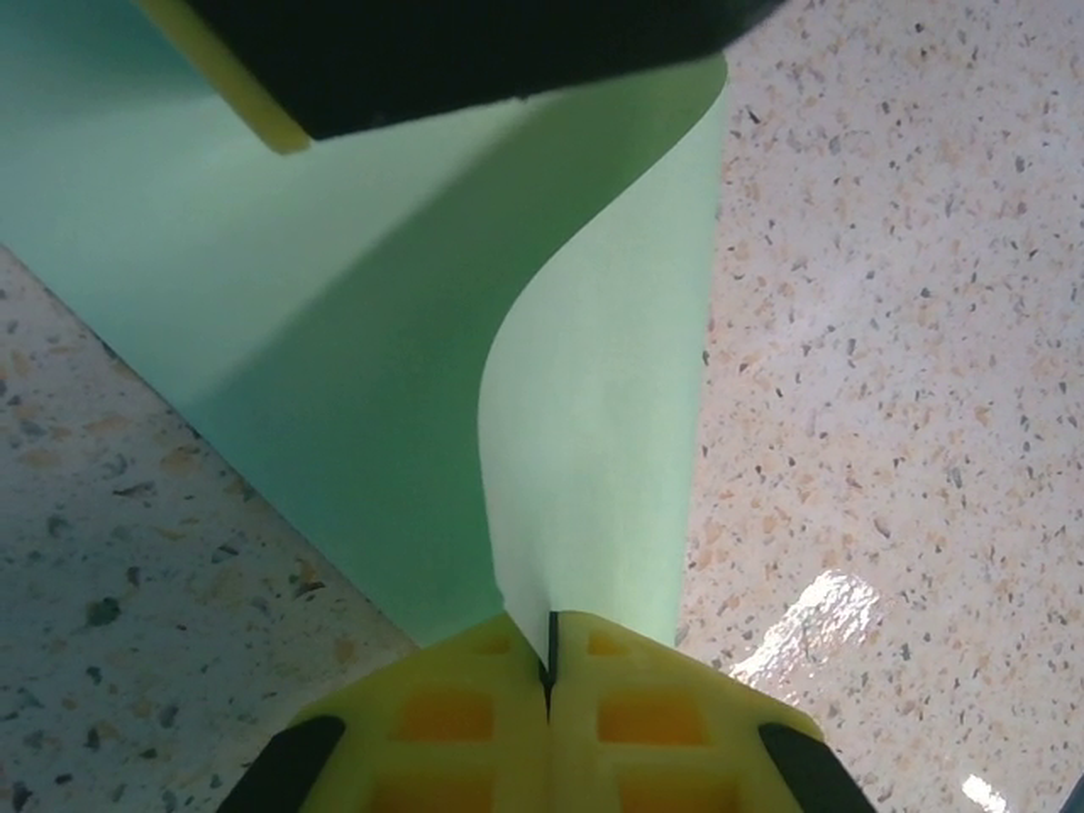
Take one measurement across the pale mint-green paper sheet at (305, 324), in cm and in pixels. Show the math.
Physical span ≈ 9.5 cm
Edge pixels: (66, 302), (698, 361)
Span in the image = √((698 − 66)² + (361 − 302)²) = 635 px
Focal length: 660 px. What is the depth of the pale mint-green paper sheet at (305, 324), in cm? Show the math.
Distance = focal length × physical span / span in the image = 660 × 9.5 / 635 = 9.9 cm
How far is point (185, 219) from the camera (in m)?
0.084
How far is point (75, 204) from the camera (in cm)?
7.9
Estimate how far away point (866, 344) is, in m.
0.138
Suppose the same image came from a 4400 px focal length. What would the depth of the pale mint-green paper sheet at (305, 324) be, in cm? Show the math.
Distance = focal length × physical span / span in the image = 4400 × 9.5 / 635 = 65.8 cm
